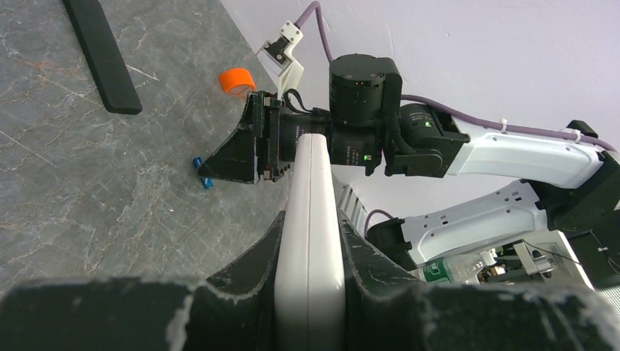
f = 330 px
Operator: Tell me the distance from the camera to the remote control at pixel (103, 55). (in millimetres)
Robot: 363
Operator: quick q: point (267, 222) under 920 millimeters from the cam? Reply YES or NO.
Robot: YES.
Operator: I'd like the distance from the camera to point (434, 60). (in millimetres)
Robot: 685
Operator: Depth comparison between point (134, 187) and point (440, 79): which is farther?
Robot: point (440, 79)
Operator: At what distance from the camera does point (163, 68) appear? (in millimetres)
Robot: 450
